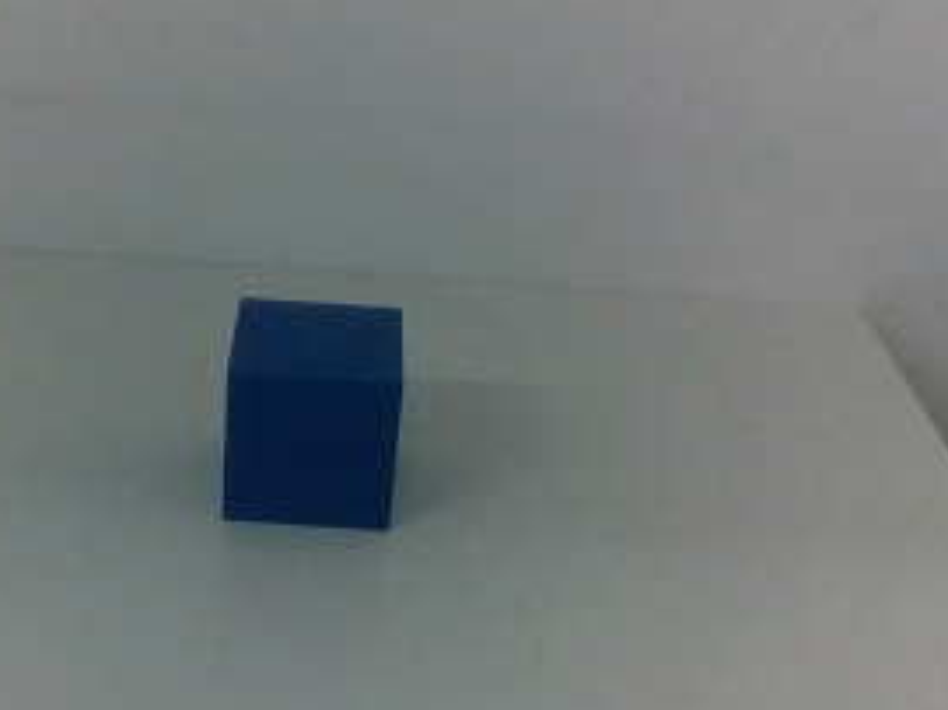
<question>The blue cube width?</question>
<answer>Maybe 5.0 centimetres.</answer>
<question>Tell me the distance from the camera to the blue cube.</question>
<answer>That's 45.6 centimetres.</answer>
